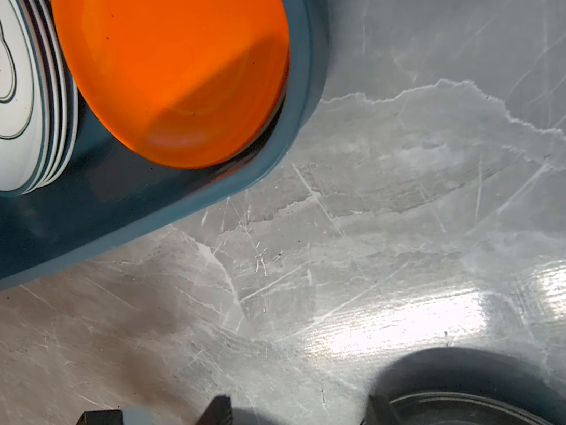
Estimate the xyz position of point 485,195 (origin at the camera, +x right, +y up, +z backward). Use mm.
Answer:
(103, 8, -172)

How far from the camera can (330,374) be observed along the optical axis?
0.25m

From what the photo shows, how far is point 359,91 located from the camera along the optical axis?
18.3cm

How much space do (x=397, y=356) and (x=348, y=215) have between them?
0.309 feet

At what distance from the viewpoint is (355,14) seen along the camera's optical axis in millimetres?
172

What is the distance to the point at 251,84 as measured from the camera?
186 mm

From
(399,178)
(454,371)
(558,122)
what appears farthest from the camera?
(454,371)

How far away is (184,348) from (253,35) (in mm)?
249

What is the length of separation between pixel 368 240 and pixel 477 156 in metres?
0.07

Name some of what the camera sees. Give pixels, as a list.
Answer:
- bin (113, 230)

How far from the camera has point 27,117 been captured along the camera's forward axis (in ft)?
0.84

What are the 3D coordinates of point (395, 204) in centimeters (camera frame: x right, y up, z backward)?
(6.3, 0.4, -19.3)

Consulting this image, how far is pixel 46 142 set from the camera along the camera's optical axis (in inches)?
9.15

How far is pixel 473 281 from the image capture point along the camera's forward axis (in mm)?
188

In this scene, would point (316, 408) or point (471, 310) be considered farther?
point (316, 408)

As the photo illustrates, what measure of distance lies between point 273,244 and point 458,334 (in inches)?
4.92

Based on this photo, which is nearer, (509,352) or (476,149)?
(476,149)

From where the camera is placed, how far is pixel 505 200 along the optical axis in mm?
169
